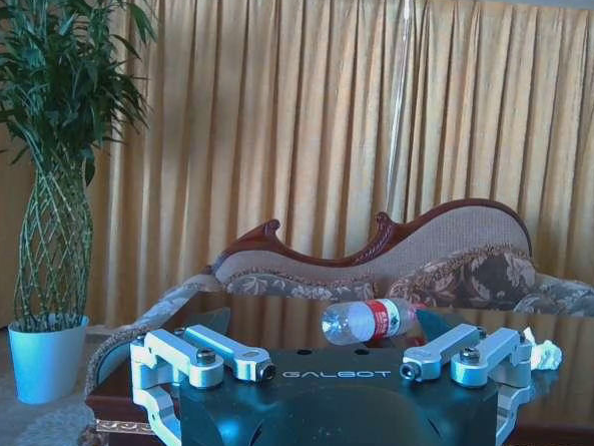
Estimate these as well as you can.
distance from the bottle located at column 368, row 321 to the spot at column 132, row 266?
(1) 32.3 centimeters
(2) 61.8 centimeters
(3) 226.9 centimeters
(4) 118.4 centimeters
3
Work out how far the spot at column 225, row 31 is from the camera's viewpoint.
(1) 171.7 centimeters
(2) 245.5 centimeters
2
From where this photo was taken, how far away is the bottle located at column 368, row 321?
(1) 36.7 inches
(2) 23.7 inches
2
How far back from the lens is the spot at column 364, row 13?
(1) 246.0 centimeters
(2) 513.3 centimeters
1
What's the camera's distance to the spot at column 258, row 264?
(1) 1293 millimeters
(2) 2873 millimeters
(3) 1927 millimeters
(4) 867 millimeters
3
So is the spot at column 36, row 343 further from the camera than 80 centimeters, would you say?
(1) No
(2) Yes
2
